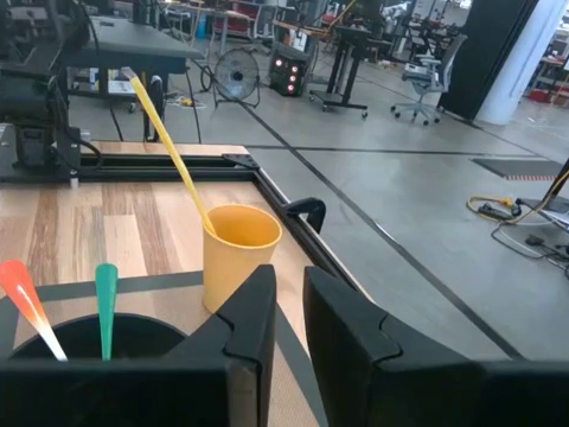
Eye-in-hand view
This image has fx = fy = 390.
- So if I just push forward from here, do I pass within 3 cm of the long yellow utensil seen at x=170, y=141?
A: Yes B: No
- B
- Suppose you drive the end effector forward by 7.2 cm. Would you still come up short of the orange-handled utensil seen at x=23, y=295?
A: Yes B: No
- A
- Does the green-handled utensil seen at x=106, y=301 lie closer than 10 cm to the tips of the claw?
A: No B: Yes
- A
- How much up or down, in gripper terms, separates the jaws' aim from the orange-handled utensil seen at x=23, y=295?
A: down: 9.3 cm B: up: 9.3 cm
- A
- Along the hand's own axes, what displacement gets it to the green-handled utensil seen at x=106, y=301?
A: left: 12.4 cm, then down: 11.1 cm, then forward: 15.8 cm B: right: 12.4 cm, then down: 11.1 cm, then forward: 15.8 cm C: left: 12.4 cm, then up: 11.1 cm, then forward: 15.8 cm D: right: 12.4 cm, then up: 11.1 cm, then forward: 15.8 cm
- A
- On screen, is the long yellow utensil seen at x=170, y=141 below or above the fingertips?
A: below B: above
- B
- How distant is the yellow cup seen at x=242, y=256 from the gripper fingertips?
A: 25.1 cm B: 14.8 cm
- A
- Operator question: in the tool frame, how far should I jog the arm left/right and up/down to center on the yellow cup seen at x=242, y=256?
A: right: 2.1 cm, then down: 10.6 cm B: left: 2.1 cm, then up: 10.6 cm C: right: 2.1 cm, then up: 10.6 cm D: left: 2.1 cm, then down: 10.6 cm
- D
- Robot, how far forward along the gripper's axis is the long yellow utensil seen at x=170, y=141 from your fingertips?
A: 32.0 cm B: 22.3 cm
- B
